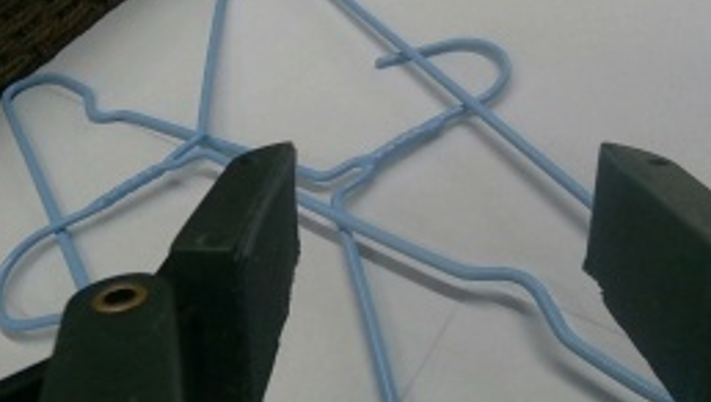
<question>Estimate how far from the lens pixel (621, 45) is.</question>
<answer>It's about 0.248 m away.</answer>
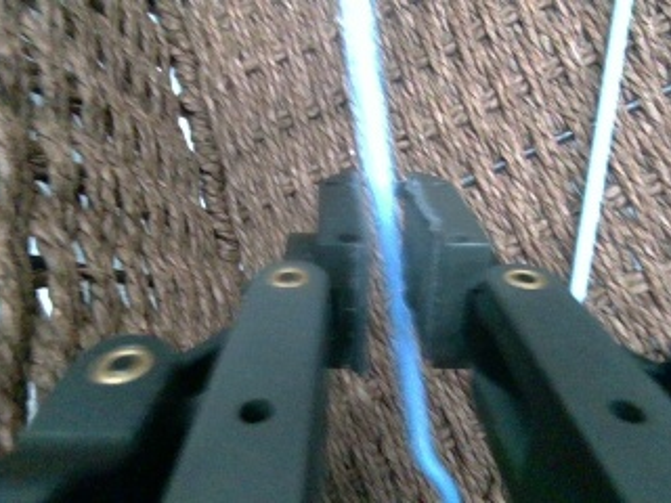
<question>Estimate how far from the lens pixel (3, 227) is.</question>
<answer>It's about 0.075 m away.</answer>
